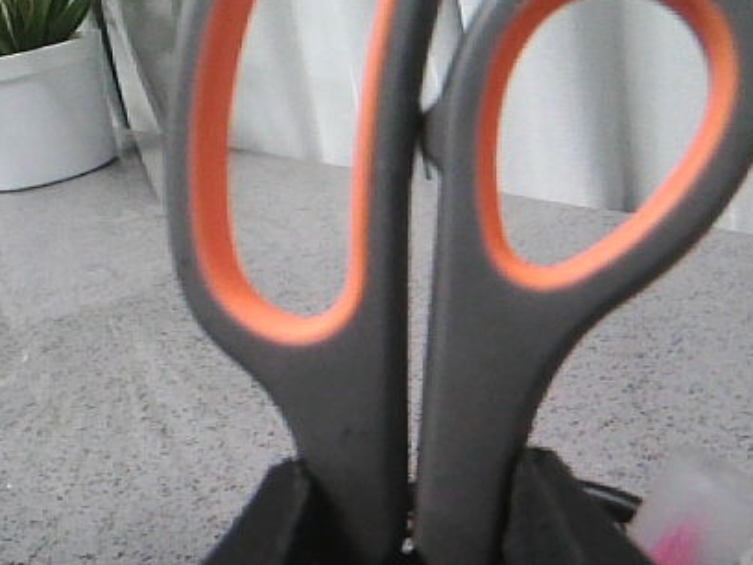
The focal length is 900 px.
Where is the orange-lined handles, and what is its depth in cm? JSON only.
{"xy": [370, 318], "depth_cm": 9.7}
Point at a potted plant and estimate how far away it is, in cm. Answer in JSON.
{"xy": [19, 58], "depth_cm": 85.2}
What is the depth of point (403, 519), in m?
0.103
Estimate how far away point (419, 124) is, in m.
0.096
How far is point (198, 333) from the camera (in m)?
0.500
